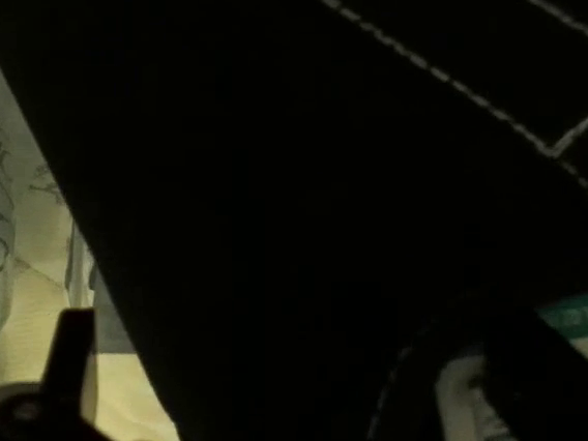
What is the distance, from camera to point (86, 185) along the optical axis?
0.681 feet

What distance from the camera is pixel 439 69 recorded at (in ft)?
0.632

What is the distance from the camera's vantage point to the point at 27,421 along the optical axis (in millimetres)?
106

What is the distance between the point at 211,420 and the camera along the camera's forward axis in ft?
0.587

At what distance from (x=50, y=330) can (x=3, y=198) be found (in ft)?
0.653

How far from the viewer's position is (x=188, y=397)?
0.595 feet

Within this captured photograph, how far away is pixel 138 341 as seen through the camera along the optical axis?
0.189 m

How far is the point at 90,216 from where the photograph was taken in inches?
8.05

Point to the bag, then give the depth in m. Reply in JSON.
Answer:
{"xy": [314, 210], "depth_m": 0.194}

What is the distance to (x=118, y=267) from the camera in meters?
0.197

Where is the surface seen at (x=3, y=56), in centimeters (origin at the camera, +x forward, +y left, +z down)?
(22.2, 8.8, -5.0)

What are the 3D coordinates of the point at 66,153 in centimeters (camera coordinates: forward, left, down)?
(21.1, 6.5, -1.9)

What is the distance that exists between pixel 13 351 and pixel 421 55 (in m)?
0.400
